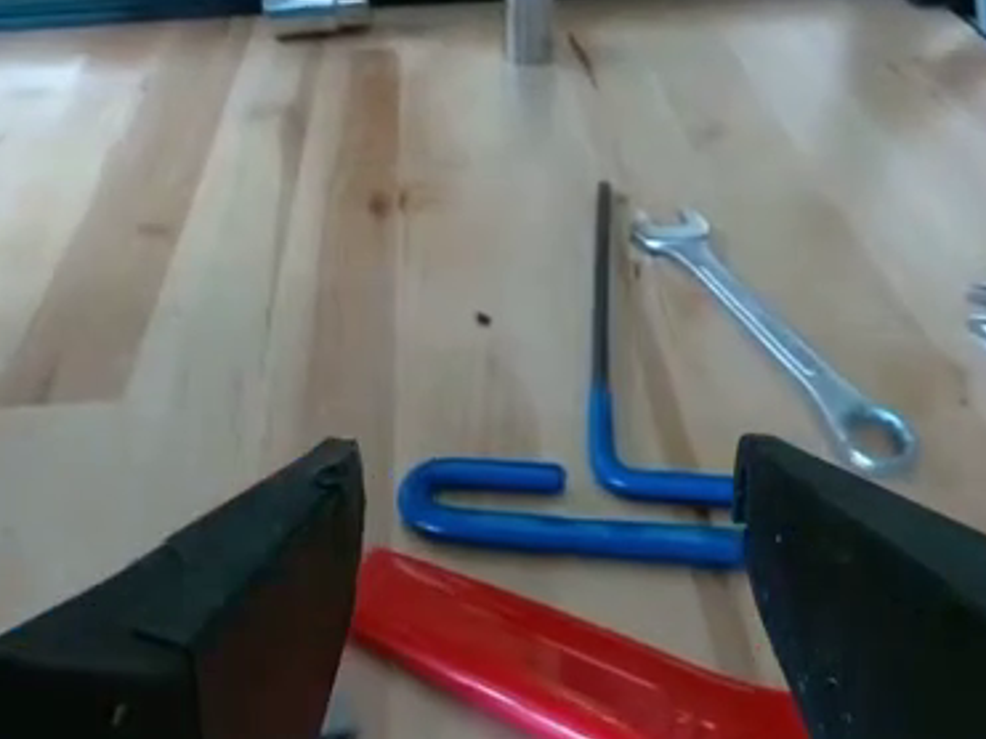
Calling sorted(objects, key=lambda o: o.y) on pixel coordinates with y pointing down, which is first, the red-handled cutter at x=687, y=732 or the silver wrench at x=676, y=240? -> The silver wrench
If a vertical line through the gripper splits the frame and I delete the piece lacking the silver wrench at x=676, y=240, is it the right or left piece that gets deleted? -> Left
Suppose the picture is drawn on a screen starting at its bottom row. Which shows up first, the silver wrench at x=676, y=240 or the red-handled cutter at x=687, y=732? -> The red-handled cutter
